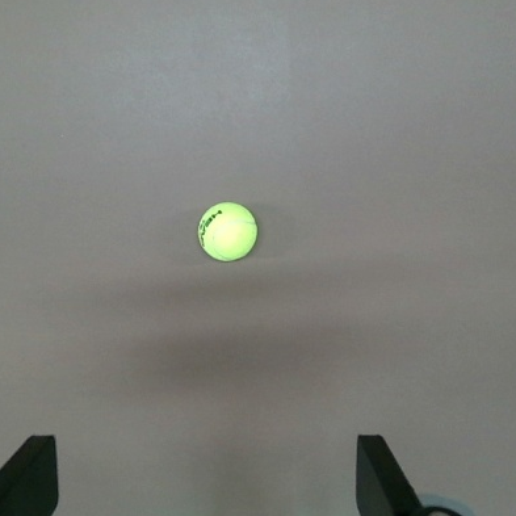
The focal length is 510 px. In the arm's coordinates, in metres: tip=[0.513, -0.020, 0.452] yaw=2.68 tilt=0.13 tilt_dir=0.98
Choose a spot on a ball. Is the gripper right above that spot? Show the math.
Ball: pixel (229, 225)
Spot straight below the gripper: (236, 228)
Gap right in the picture ≈ -0.008 m
Gap up in the picture ≈ 0.005 m
Picture right, in the arm's axes = (cos(yaw), sin(yaw)) = (cos(2.68), sin(2.68)) = (-0.895, 0.445)
Picture up, in the arm's axes = (-sin(yaw), cos(yaw)) = (-0.445, -0.895)
Move = gap right × picture right + gap up × picture up = -0.008 × (-0.895, 0.445) + 0.005 × (-0.445, -0.895) = (0.005, -0.008) m
New position = tip + move = (0.513, -0.020) + (0.005, -0.008) = (0.518, -0.028) m
Distance to move = √(0.005² + (-0.008)²) = 0.009 m
Lined up (within 0.02 m)? 0.009 < 0.02, so yes
